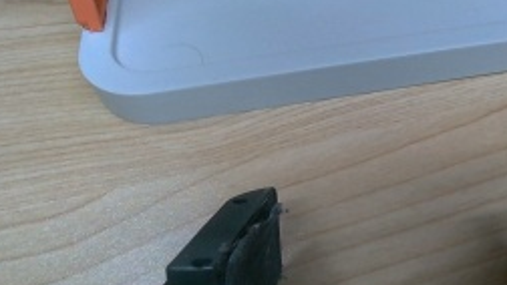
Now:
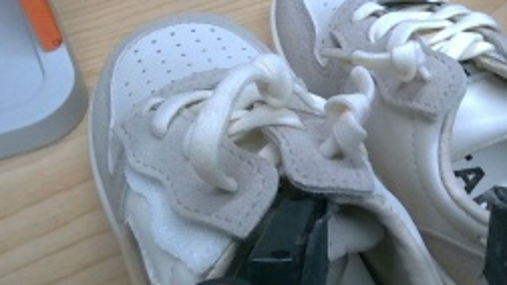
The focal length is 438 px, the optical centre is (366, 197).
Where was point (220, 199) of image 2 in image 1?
out of view
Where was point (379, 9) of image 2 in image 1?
out of view
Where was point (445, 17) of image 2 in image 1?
out of view
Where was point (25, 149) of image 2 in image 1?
out of view
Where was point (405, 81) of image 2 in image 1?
out of view
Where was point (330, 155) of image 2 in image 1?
out of view
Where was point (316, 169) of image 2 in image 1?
out of view
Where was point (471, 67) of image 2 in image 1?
out of view
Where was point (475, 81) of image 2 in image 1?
out of view
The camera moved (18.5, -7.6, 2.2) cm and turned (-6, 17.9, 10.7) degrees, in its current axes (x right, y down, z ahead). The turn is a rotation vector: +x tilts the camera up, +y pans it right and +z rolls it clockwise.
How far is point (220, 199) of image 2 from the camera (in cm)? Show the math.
Match in image 1: out of view, so can't triangulate
Depth by eye ~ 7.8 cm
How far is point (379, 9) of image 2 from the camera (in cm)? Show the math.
Match in image 1: out of view, so can't triangulate
Depth by eye ~ 12.9 cm
